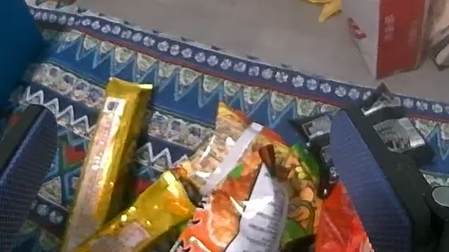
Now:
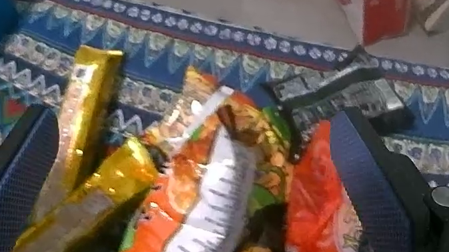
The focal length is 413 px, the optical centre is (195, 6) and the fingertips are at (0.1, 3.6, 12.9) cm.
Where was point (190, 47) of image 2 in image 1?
[219, 82]
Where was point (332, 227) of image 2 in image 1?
out of view
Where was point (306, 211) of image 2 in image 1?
[334, 243]
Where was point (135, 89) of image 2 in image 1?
[165, 123]
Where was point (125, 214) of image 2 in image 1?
[158, 246]
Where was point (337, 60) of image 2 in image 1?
[361, 98]
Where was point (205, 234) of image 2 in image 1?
out of view
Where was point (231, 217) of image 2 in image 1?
[268, 249]
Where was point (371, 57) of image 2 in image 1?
[393, 95]
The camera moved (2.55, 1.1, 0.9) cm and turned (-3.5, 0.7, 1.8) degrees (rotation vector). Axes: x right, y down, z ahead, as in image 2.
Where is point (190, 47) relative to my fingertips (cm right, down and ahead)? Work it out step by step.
Match in image 1: (219, 82)
Lens distortion: small
Corrected for the turn = (219, 82) rotated by (3.5, -0.7, -1.8) degrees = (216, 55)
Shift in x = 216 − 190 = 26 px
Pixels from centre = 216 − 195 = 21 px
Depth = (focal length × move right − pixels from centre × move ahead) / shift = (413 × 2.55 − 21 × 0.9) / 26 = (1053.15 − 18.9) / 26 = 1034.25 / 26 = 39.8 cm
Right of the camera = (x − centre x) × depth / focal length = (190 − 195) × 39.8 / 413 = -0.5 cm
Down from the camera = (y − centre y) × depth / focal length = (47 − 6) × 39.8 / 413 = 4.0 cm
Offset = (right, down, depth) − fingertips = (-0.5, 4.0, 39.8) − (0.1, 3.6, 12.9) = (-0.6, 0.4, 26.9) cm
Between the fingers? no
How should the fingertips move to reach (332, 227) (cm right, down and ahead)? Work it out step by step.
Match in image 1: out of view, so can't triangulate
Depth by eye ≈ 23.7 cm
Right of the camera ≈ 9.2 cm
Down from the camera ≈ 14.8 cm
Offset = (right, down, depth) − fingertips = (9.2, 14.8, 23.7) − (0.1, 3.6, 12.9) = (9.1, 11.2, 10.8) cm
Between the fingers? no
